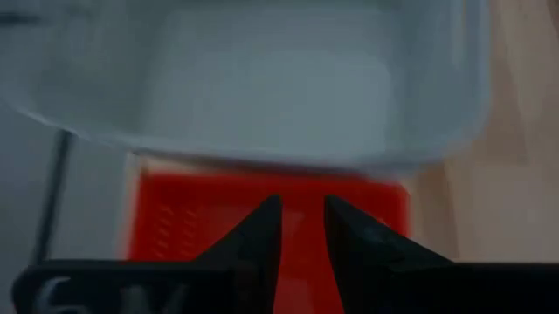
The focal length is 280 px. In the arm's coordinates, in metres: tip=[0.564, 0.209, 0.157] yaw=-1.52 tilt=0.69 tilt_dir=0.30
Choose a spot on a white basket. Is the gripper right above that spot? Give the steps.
White basket: pixel (261, 87)
Spot straight below the gripper: (328, 233)
Error right in the picture ≈ -0.052 m
Error up in the picture ≈ 0.131 m
Picture right, in the arm's axes = (cos(yaw), sin(yaw)) = (cos(-1.52), sin(-1.52)) = (0.051, -0.999)
Picture up, in the arm's axes = (-sin(yaw), cos(yaw)) = (0.999, 0.051)
Move = error right × picture right + error up × picture up = -0.052 × (0.051, -0.999) + 0.131 × (0.999, 0.051) = (0.128, 0.059) m
Target = tip + move = (0.564, 0.209) + (0.128, 0.059) = (0.692, 0.268) m
Length of the move = √(0.128² + 0.059²) = 0.141 m
Lined up (within 0.02 m)? 0.141 ≥ 0.02, so no
